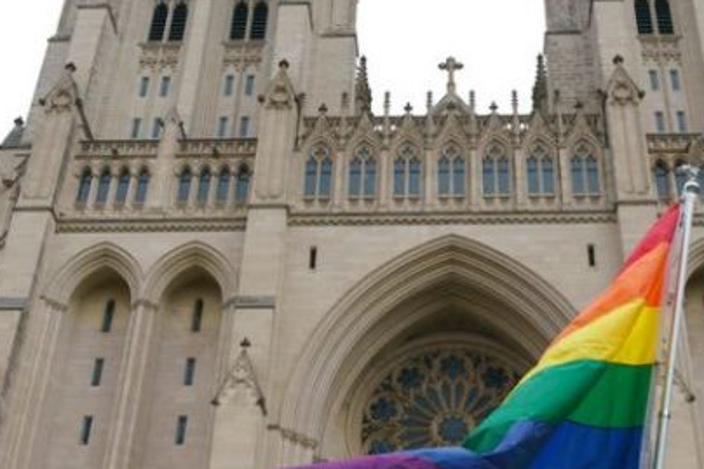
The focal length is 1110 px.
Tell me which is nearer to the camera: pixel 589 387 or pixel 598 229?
pixel 589 387

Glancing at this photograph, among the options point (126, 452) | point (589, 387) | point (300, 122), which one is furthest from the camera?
point (300, 122)

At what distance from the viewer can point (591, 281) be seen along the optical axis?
972 inches

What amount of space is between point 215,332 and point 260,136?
16.5 ft

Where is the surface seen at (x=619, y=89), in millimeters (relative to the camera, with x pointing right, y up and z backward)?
(6693, 3636, -27549)

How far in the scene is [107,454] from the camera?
79.7ft

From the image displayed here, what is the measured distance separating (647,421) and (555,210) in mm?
17377

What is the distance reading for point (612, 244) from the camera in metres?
25.1

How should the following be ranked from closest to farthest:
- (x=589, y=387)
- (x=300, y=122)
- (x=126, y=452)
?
(x=589, y=387) → (x=126, y=452) → (x=300, y=122)

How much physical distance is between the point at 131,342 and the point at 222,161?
5354mm

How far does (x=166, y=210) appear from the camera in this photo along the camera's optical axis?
90.6 ft

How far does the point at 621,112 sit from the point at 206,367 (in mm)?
11731

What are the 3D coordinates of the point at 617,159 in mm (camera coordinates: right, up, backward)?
(6345, 1803, -26238)

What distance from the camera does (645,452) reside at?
9105 mm

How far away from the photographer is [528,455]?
8.74 metres

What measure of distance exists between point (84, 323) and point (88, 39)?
909 cm

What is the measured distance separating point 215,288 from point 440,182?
6008mm

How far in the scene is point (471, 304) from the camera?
87.2 ft

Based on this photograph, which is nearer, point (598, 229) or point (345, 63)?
point (598, 229)

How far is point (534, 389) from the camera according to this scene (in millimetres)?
9291

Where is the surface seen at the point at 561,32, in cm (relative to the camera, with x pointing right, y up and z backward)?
(629, 607, -3321)

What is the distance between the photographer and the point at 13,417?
78.7ft

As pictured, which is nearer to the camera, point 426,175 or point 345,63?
point 426,175
